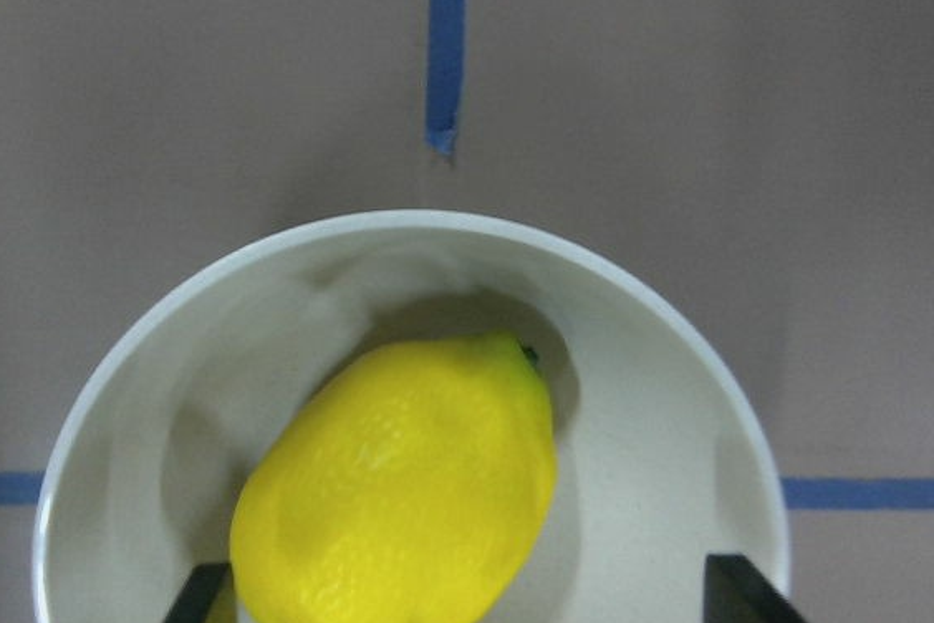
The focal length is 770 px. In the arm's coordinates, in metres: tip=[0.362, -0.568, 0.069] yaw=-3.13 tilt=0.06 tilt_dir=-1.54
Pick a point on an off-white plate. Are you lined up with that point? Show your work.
Off-white plate: pixel (666, 473)
Where the gripper would land: (464, 575)
Offset right in the image ≈ 0.050 m
Offset up in the image ≈ 0.012 m
Image right, in the arm's axes = (cos(yaw), sin(yaw)) = (cos(-3.13), sin(-3.13)) = (-1.000, -0.012)
Image up, in the arm's axes = (-sin(yaw), cos(yaw)) = (0.012, -1.000)
Move = offset right * image right + offset up * image up = 0.050 * (-1.000, -0.012) + 0.012 * (0.012, -1.000) = (-0.050, -0.013) m
Target = tip + move = (0.362, -0.568) + (-0.050, -0.013) = (0.312, -0.581) m
Length of the move = sqrt((-0.050)^2 + (-0.013)^2) = 0.052 m
Lined up (within 0.02 m)? 0.052 >= 0.02, so no
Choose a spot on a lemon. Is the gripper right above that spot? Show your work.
Lemon: pixel (391, 512)
Where the gripper would land: (464, 575)
Offset right in the image ≈ -0.015 m
Offset up in the image ≈ 0.013 m
Image right, in the arm's axes = (cos(yaw), sin(yaw)) = (cos(-3.13), sin(-3.13)) = (-1.000, -0.012)
Image up, in the arm's axes = (-sin(yaw), cos(yaw)) = (0.012, -1.000)
Move = offset right * image right + offset up * image up = -0.015 * (-1.000, -0.012) + 0.013 * (0.012, -1.000) = (0.015, -0.013) m
Target = tip + move = (0.362, -0.568) + (0.015, -0.013) = (0.377, -0.581) m
Length of the move = sqrt(0.015^2 + (-0.013)^2) = 0.01985 m
Lined up (within 0.02 m)? 0.01985 < 0.02, so yes
